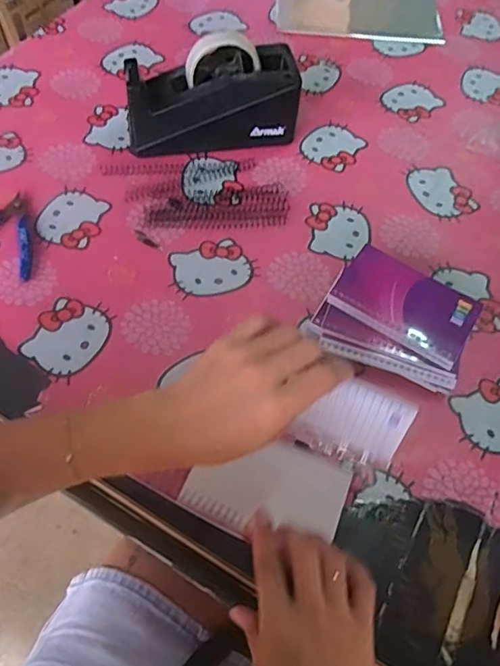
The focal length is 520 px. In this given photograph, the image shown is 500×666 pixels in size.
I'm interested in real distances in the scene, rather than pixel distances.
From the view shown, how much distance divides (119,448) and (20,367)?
0.19 metres

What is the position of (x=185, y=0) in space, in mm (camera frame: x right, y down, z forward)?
(-107, -550, 863)

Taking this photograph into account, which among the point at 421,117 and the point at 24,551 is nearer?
the point at 421,117

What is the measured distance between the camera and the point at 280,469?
455 mm

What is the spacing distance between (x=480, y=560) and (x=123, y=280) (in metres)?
0.42

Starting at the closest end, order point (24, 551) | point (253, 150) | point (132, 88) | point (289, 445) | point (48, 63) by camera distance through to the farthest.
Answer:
point (289, 445), point (132, 88), point (253, 150), point (48, 63), point (24, 551)

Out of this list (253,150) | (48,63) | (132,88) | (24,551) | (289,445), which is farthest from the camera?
(24,551)

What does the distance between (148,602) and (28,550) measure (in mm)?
837

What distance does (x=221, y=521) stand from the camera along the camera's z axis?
42.9cm

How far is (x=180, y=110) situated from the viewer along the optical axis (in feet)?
1.96

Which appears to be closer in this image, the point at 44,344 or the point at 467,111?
the point at 44,344

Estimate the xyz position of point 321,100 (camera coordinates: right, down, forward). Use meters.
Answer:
(0.100, -0.325, 0.731)

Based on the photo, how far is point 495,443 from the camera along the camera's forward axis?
1.566 ft

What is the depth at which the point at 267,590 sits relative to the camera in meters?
0.37

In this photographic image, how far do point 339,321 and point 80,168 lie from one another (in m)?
0.37

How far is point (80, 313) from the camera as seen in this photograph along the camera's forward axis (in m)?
0.53

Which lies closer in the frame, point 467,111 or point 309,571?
point 309,571

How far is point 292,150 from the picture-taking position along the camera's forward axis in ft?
2.20

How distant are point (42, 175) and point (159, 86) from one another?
17.3cm

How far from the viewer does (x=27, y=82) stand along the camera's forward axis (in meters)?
0.73

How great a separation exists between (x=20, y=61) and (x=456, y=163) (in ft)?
2.05

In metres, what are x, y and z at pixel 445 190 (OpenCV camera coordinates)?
(0.241, -0.175, 0.643)

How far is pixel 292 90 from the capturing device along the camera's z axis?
60.3 centimetres
